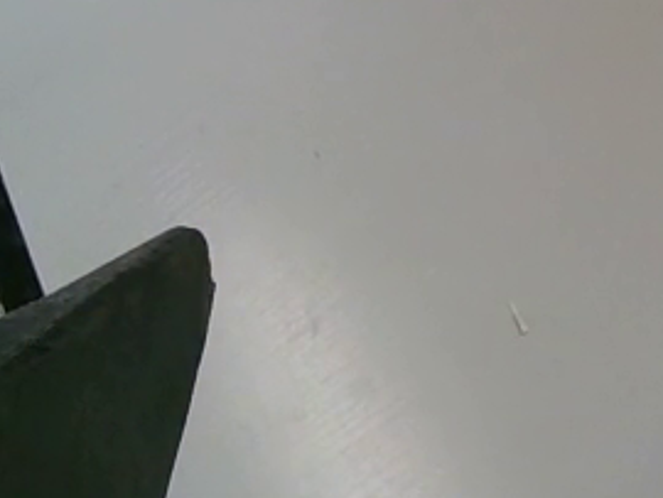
<question>What's the spatial distance between the surface at (450,60) and the surface at (551,376)? Answer in centimeters.</question>
<answer>13.4</answer>
<question>Guess how far the surface at (408,418) is from the lens. Answer in centimeters.</question>
<answer>36.3</answer>
<question>camera to the surface at (450,60) distance pls
Answer in centimeters.</question>
<answer>38.5</answer>
<question>Kindly provide the distance between the surface at (408,418) and the surface at (300,84). Answer in centimeters.</question>
<answer>15.0</answer>
<question>Is the gap between the camera and the surface at (551,376) smaller than 60 centimetres?</question>
<answer>yes</answer>
<question>What's the camera depth reading for the surface at (357,99)? Answer in centimeters.</question>
<answer>40.2</answer>
<question>Which is the more faraway one, the surface at (430,447) or the surface at (300,84)?</question>
<answer>surface at (300,84)</answer>
<question>If I'm looking through this camera, how far away is the surface at (254,415)? Answer in centimeters.</question>
<answer>39.6</answer>
